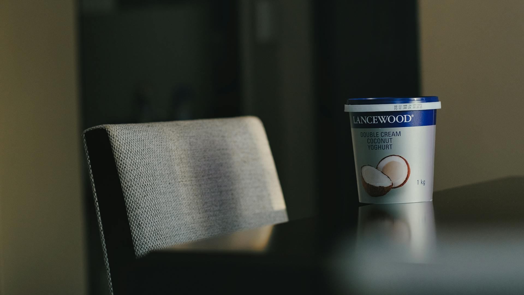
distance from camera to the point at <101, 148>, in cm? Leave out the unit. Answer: 129
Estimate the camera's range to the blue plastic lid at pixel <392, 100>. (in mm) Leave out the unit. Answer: 1185
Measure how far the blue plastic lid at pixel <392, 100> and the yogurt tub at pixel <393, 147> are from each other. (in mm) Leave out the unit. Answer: 63
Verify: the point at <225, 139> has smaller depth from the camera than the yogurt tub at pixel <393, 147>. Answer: No
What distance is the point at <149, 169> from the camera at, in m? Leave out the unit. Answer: 1.31
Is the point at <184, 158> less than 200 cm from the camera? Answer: Yes
